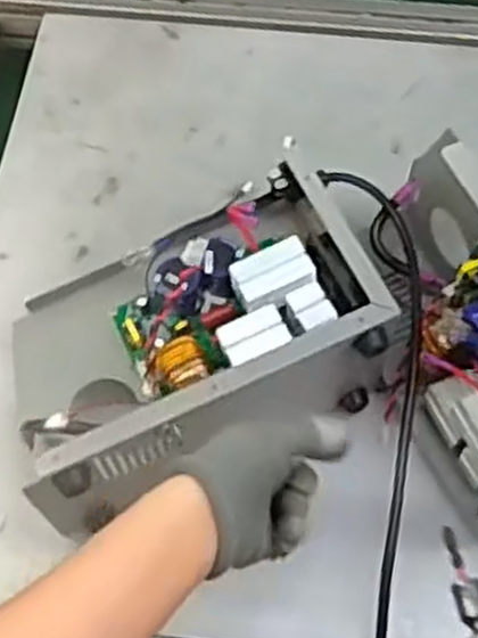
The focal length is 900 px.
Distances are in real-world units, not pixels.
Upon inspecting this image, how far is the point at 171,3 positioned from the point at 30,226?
0.31m

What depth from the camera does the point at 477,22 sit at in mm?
911

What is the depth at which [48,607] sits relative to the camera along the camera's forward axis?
43.7 centimetres

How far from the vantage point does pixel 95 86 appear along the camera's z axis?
2.951 ft

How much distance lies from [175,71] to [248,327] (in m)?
0.38

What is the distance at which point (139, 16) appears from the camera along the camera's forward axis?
3.122 feet

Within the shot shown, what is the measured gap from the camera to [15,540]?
27.93 inches

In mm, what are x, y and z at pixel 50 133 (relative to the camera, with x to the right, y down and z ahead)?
(-187, -184, 878)

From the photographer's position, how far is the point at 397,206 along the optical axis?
29.59 inches

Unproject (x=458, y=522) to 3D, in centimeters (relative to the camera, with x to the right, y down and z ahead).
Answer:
(16.9, 15.5, 70.8)

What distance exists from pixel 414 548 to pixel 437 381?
13.3cm

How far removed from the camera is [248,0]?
948 mm

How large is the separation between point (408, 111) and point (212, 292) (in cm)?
30.4

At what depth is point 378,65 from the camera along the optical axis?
887 mm

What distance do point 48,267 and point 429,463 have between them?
37.0 centimetres

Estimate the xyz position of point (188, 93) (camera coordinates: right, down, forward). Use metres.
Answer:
(-0.051, -0.226, 0.886)

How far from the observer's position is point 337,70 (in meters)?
0.89

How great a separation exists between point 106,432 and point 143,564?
0.14 meters
